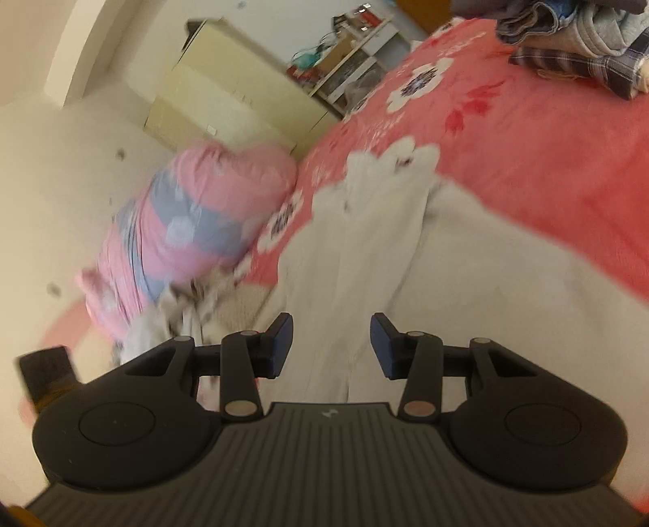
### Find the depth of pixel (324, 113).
roughly 204 centimetres

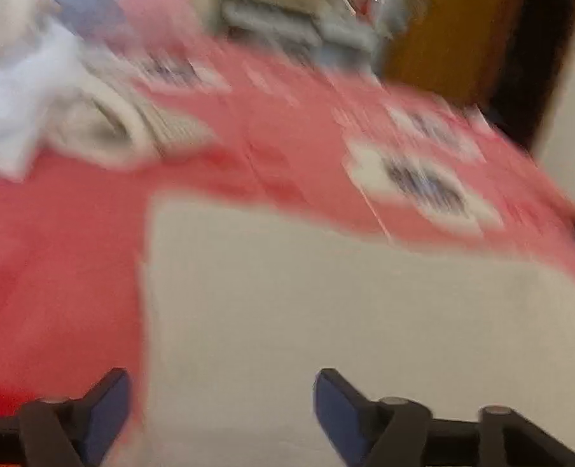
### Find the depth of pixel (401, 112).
roughly 96 centimetres

